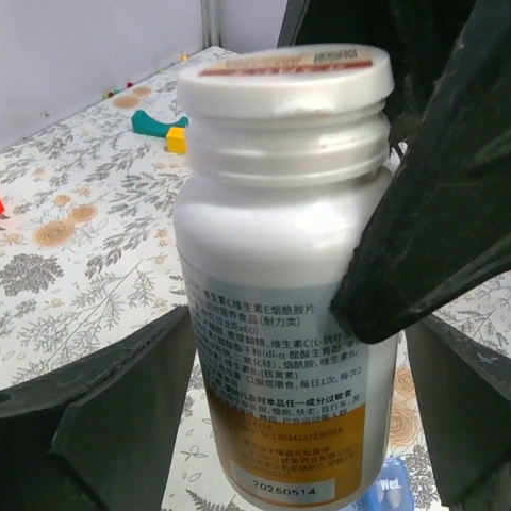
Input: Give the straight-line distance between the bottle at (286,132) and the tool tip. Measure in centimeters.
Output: 8.5cm.
